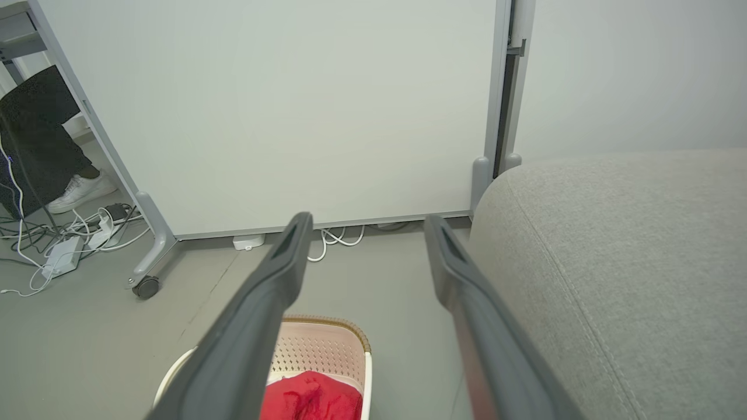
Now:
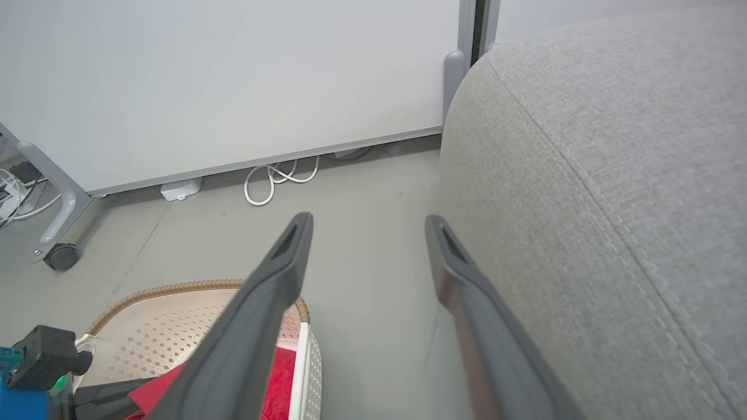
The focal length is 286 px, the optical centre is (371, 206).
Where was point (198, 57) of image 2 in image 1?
[293, 148]
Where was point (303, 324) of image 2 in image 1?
[367, 354]
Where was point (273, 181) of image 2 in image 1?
[325, 242]
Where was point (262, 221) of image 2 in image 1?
[316, 275]
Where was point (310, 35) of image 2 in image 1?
[375, 140]
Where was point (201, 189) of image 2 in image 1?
[264, 243]
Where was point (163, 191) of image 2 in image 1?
[235, 241]
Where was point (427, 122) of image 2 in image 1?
[456, 206]
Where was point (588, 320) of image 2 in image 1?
[556, 339]
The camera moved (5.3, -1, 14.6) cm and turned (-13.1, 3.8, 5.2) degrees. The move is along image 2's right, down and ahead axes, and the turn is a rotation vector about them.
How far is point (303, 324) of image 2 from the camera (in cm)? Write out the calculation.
Match in image 1: (367, 354)
Lens distortion: small
Without the rotation = (367, 354) rotated by (13.1, -3.8, -5.2) degrees = (359, 280)
Parallax in x = 359 - 303 = 56 px
Pixels from centre = 359 - 371 = -12 px
Depth = (focal length × move right - pixels from centre × move ahead) / parallax = (286 × 5.3 - (-12) × 14.6) / 56 = (1515.8 - (-175.2)) / 56 = 1691 / 56 = 30.2 cm
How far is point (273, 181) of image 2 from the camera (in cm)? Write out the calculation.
Match in image 1: (325, 242)
Lens distortion: small
Without the rotation = (325, 242) rotated by (13.1, -3.8, -5.2) degrees = (306, 181)
Parallax in x = 306 - 273 = 33 px
Pixels from centre = 306 - 371 = -65 px
Depth = (focal length × move right - pixels from centre × move ahead) / parallax = (286 × 5.3 - (-65) × 14.6) / 33 = (1515.8 - (-949)) / 33 = 2464.8 / 33 = 74.7 cm
